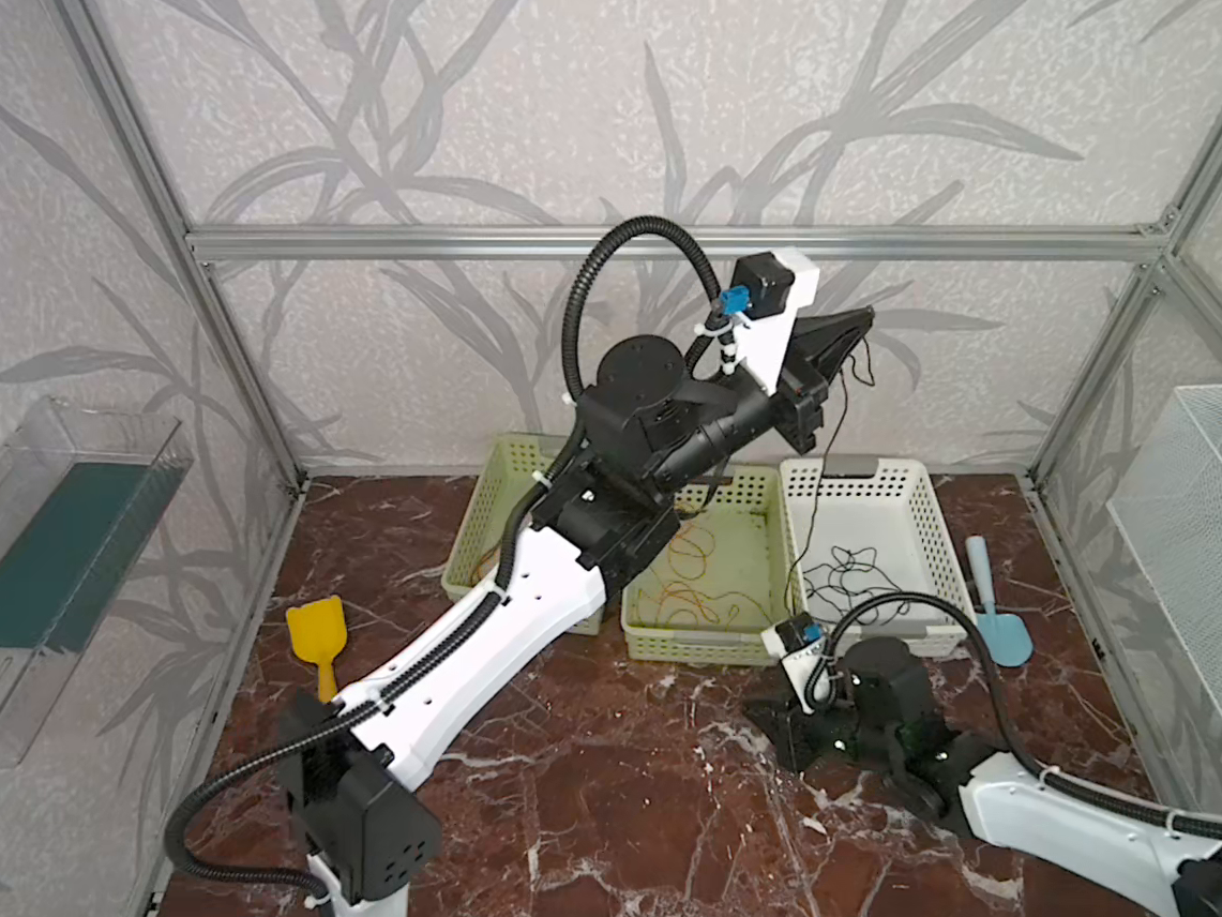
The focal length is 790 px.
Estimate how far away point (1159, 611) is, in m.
0.842
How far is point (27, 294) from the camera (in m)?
0.744
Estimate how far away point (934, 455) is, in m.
1.277
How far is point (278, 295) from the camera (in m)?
1.038
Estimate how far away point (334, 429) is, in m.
1.220
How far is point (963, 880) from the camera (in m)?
0.852
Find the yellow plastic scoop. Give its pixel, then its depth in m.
(319, 629), 1.043 m
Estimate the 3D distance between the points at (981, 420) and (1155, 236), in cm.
33.6
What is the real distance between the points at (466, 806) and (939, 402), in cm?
88.4
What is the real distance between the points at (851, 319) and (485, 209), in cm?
56.3
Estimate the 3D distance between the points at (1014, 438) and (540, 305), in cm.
76.1
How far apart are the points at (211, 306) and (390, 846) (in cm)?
81.6
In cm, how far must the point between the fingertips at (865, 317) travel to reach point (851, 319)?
2.1
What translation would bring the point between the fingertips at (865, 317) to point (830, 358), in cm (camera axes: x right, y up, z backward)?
-2.5, -2.9, -0.6
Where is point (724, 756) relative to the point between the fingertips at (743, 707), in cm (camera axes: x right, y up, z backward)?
-1.3, -7.4, -7.3
